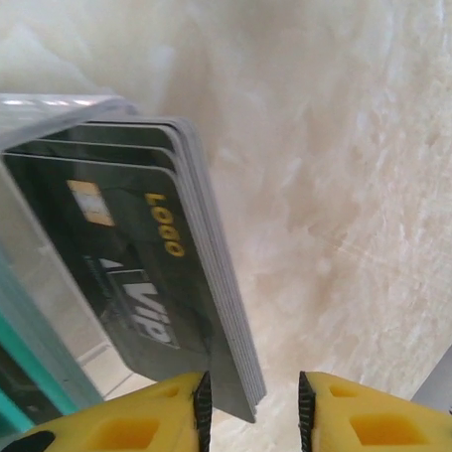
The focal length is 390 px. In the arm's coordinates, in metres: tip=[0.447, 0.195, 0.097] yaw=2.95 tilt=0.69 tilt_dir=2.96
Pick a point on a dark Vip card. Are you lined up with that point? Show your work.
Dark Vip card: at (112, 219)
Spot straight below the gripper: (231, 367)
Gap right in the image ≈ -0.017 m
Gap up in the image ≈ 0.040 m
Image right, in the arm's axes = (cos(yaw), sin(yaw)) = (cos(2.95), sin(2.95)) = (-0.982, 0.190)
Image up, in the arm's axes = (-sin(yaw), cos(yaw)) = (-0.190, -0.982)
Move = gap right * image right + gap up * image up = -0.017 * (-0.982, 0.190) + 0.040 * (-0.190, -0.982) = (0.009, -0.043) m
New position = tip + move = (0.447, 0.195) + (0.009, -0.043) = (0.456, 0.152) m
Length of the move = sqrt(0.009^2 + (-0.043)^2) = 0.044 m
Lined up (within 0.02 m)? 0.044 >= 0.02, so no
